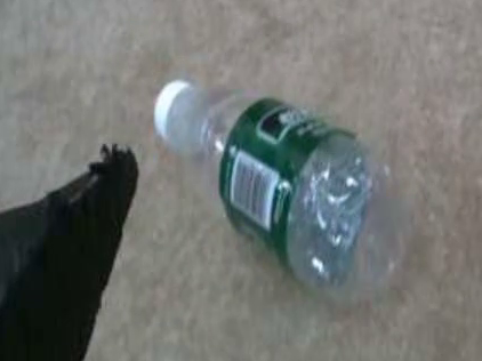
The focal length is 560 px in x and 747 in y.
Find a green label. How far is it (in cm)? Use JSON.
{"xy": [273, 138], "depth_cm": 27.3}
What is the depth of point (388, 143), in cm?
33.6
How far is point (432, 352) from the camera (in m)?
0.269
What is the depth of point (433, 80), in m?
0.350
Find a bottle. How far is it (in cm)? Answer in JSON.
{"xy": [296, 181], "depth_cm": 25.6}
